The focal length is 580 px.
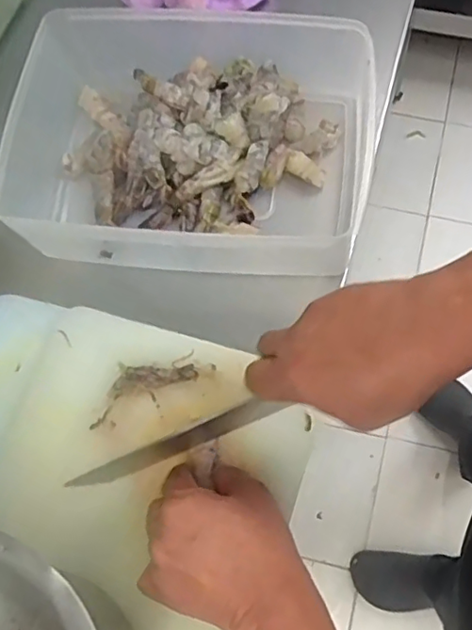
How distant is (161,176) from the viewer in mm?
617

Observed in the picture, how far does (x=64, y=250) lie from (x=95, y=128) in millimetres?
155

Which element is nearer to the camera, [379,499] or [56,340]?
[56,340]

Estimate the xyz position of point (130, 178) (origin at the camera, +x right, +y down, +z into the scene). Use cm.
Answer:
(-10.4, -13.9, 61.9)

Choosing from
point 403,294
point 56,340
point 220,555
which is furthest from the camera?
point 56,340

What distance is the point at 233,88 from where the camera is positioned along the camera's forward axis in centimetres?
62.4

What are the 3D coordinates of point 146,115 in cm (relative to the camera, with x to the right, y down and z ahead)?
(-9.1, -21.0, 63.9)

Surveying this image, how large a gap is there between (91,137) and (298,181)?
0.23m

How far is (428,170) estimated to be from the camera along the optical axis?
153.9cm

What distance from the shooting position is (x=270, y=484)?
1.659 feet

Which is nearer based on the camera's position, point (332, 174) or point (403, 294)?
point (403, 294)

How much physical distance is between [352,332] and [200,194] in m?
0.32

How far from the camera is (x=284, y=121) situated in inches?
24.56

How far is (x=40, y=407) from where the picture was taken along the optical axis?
21.66 inches

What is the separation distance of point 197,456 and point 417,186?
49.06 inches

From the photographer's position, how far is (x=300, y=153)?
0.60m

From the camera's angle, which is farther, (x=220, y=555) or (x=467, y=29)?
(x=467, y=29)

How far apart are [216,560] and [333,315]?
0.18 meters

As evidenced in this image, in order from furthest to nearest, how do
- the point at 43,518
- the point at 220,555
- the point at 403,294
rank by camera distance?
the point at 43,518
the point at 220,555
the point at 403,294

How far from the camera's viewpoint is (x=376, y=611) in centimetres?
118.9

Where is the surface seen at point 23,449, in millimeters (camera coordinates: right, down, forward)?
(-182, 119, 538)

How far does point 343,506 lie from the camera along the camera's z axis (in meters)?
1.28

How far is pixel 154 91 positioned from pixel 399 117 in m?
1.12
